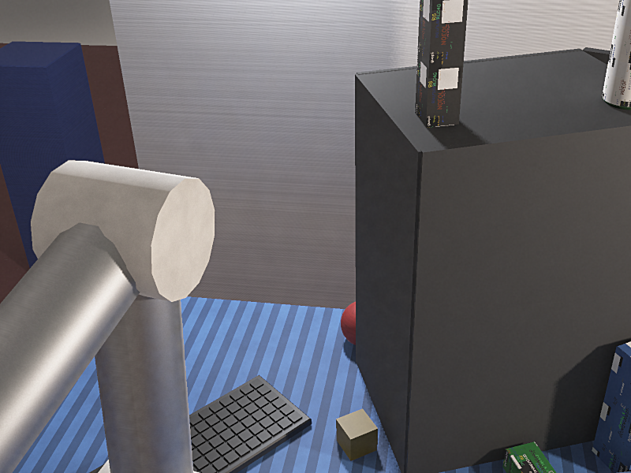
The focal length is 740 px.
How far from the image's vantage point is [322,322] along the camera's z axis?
1306 mm

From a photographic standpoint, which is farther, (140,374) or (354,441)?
(354,441)

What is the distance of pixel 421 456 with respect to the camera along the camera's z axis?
991 mm

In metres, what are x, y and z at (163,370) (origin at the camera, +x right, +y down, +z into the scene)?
(-0.134, 0.119, 0.653)

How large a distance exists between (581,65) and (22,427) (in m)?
0.795

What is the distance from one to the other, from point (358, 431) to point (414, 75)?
489 millimetres

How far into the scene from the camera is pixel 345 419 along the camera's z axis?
3.438 feet

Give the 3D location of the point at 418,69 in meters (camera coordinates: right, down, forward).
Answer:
(0.112, -0.182, 0.808)

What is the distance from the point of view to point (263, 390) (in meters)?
1.141

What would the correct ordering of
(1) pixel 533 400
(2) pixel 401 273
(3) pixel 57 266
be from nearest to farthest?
(3) pixel 57 266 → (2) pixel 401 273 → (1) pixel 533 400

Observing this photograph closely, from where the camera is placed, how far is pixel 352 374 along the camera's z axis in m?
1.191

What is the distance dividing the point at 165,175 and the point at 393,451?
619 millimetres

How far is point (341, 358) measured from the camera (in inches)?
48.20

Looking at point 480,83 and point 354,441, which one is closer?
point 480,83

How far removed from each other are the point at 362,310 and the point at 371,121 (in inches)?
12.67

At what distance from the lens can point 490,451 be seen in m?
1.018

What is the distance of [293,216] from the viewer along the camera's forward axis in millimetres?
1660

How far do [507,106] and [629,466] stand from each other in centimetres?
50.7

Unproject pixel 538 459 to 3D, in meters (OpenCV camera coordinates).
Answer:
(0.297, 0.298, 0.984)

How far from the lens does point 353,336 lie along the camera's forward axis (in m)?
1.212

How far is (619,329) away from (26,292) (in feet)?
2.404

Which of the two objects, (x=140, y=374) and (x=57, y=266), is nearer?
(x=57, y=266)

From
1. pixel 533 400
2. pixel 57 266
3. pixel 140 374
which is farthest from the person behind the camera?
pixel 533 400
